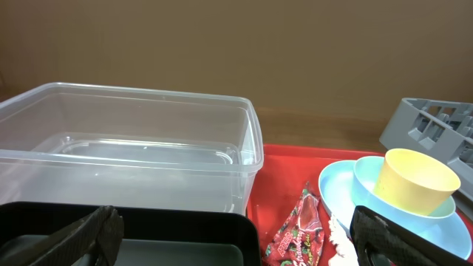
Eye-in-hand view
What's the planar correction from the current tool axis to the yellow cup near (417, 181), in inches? 8.5 in right; 4.0 in down
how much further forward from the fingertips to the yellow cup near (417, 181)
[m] 0.157 m
